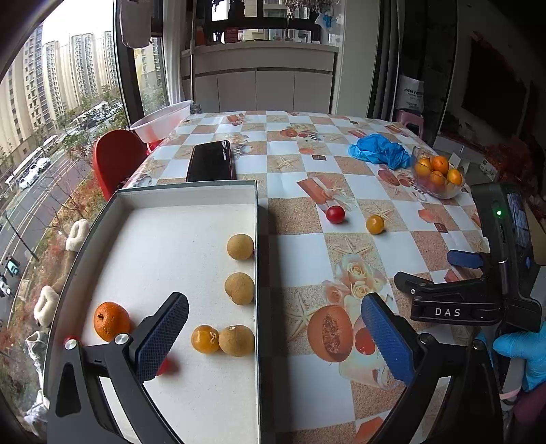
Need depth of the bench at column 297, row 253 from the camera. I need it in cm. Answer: 22.3 cm
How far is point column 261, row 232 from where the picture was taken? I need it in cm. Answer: 24.2 cm
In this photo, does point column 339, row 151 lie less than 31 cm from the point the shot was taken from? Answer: no
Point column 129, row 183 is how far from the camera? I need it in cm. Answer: 30.6 cm
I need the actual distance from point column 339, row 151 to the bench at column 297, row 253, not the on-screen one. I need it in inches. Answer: 11.0 in
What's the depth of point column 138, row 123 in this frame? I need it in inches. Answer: 36.5 in
